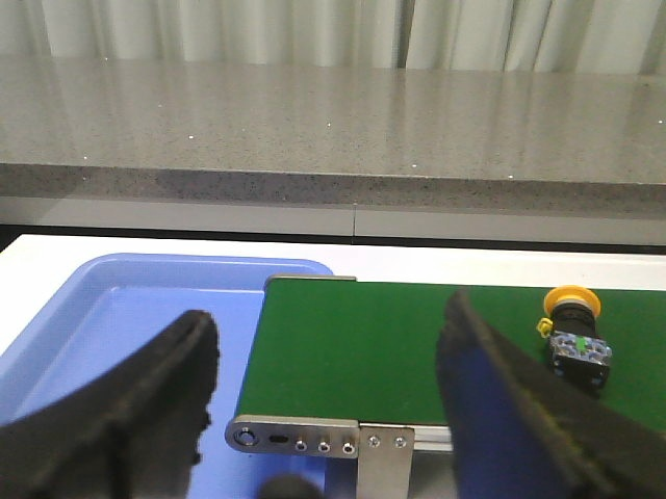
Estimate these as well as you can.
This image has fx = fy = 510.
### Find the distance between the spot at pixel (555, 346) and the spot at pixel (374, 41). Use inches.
36 in

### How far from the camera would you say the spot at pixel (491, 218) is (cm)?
61 cm

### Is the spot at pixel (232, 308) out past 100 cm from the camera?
no

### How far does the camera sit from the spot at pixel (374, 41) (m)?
1.12 m

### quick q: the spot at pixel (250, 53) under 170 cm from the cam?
yes

